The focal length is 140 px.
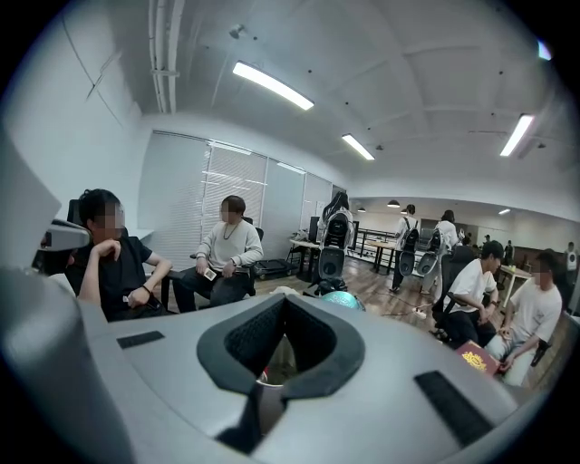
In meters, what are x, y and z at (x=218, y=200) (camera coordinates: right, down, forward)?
(-1.211, -0.494, 2.251)

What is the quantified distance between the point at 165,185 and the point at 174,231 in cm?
75.6

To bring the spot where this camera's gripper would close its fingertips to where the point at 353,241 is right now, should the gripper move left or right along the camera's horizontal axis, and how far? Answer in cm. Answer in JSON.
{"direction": "right", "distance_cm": 107.9}

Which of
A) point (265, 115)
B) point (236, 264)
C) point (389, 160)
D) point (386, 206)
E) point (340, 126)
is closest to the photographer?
point (236, 264)

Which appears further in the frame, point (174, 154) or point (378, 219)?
point (378, 219)

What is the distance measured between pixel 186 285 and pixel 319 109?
3.694 metres

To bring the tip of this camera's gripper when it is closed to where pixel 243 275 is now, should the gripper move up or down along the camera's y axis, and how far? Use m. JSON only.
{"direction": "down", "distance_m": 0.387}

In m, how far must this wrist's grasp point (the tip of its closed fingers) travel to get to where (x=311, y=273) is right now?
2.667

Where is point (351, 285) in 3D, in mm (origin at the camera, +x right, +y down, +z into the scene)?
(1228, 1105, 2393)

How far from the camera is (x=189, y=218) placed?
6.541ft

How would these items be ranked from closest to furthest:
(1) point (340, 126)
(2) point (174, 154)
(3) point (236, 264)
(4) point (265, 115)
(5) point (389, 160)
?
(3) point (236, 264), (2) point (174, 154), (4) point (265, 115), (1) point (340, 126), (5) point (389, 160)

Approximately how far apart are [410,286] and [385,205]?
10.348 ft

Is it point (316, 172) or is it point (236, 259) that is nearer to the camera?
point (236, 259)

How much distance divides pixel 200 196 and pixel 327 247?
214.9 centimetres

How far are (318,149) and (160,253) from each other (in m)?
4.276

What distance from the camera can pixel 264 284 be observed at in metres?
2.208

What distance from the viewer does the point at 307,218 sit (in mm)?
3530

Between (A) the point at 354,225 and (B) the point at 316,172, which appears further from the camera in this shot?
(B) the point at 316,172

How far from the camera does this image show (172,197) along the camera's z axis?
1779 mm

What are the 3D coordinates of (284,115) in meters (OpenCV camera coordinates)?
(-0.077, -2.628, 2.653)

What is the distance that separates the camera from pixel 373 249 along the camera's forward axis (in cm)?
424.2

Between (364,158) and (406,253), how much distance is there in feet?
10.855

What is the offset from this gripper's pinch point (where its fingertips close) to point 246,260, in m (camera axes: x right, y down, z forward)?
(-0.337, 0.218, 1.015)

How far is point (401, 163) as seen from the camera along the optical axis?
3.068m

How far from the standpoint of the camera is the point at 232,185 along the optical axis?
7.726 ft

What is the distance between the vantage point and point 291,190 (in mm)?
3133

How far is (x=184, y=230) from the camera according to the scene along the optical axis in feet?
6.428
